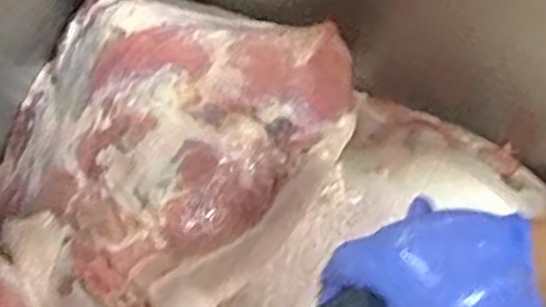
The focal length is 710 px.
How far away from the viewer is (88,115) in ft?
1.715

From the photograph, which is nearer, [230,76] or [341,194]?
[230,76]

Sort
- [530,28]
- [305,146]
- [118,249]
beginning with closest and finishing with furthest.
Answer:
1. [118,249]
2. [305,146]
3. [530,28]

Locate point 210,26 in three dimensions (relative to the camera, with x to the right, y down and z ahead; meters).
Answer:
(-0.046, -0.093, 0.514)

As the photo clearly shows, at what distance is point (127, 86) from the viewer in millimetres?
502

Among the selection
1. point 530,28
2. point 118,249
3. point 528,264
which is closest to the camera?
point 528,264

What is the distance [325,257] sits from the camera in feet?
1.882

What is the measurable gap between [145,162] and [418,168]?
9.63 inches

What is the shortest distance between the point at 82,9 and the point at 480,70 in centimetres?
37.9

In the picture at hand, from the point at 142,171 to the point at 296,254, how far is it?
17.4 cm

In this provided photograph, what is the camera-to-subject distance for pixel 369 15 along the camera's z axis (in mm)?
669

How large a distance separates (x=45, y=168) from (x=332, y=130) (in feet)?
0.744

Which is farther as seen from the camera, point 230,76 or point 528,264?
point 230,76

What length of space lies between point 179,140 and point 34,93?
235 mm

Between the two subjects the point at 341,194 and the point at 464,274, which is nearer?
the point at 464,274

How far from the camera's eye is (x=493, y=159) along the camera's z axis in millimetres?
640

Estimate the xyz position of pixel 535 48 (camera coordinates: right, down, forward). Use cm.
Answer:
(23.7, -9.6, 66.6)

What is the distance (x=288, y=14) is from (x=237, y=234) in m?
0.280

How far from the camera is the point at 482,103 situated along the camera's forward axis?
0.698m

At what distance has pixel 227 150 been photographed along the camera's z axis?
0.469m

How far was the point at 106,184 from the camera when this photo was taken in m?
0.470

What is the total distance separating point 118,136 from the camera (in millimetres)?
481

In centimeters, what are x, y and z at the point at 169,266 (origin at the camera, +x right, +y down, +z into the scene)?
(-6.8, 7.4, 45.8)
